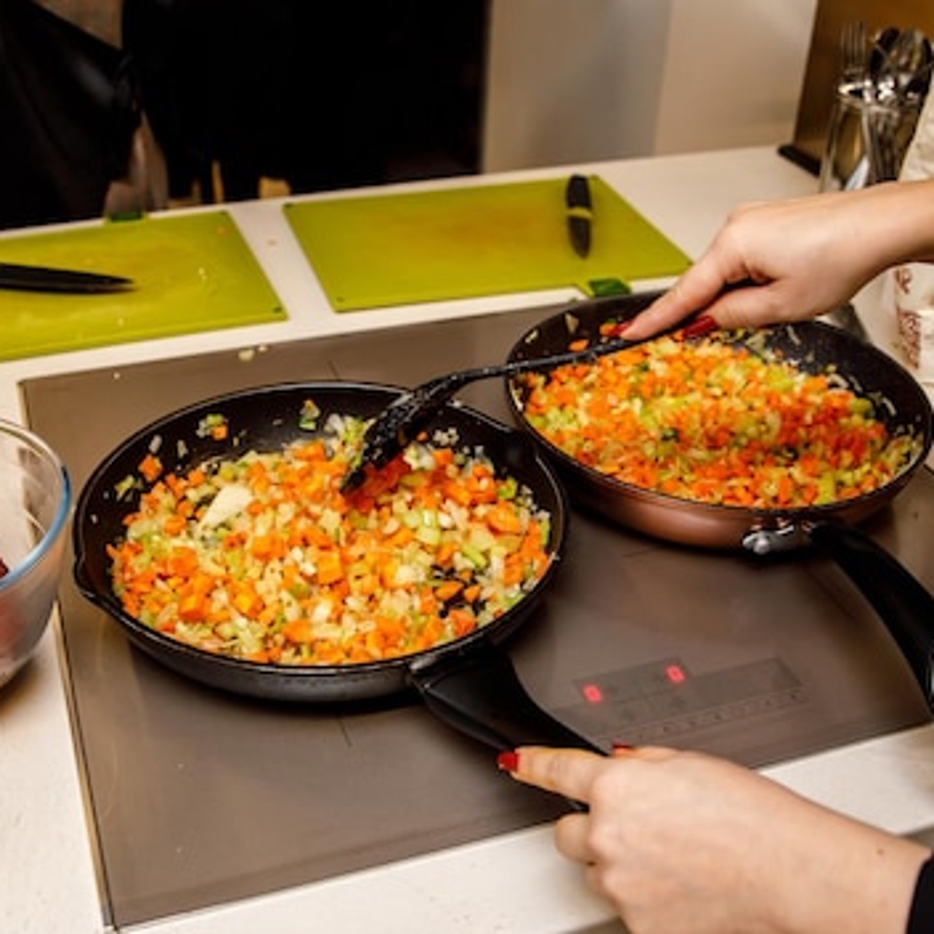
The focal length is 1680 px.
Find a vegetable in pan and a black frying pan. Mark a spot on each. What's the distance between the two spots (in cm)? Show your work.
Vegetable in pan: pixel (327, 553), depth ≈ 102.0 cm
Black frying pan: pixel (428, 675), depth ≈ 89.9 cm
Offset in the image plane ≈ 9.1 cm
Depth offset = 102.0 − 89.9 = 12.1 cm
Straight-line distance = √(offset in the image plane² + depth offset²) = √(9.1² + 12.1²) = 15.1 cm
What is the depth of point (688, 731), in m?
0.931
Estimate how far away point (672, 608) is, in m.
1.018
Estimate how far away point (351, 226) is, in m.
1.466
